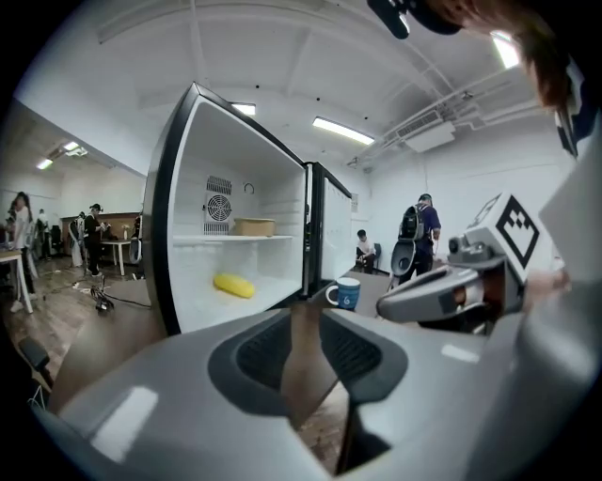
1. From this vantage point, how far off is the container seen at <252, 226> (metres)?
Looks like 0.363 metres.
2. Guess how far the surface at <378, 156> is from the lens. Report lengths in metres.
Around 3.653 metres.
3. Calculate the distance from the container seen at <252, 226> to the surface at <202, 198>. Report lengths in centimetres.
About 19.3 centimetres apart.
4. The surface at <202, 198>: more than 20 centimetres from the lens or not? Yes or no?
yes
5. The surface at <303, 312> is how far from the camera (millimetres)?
I'd say 406 millimetres.
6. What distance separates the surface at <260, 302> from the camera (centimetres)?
I'd estimate 35.0 centimetres.
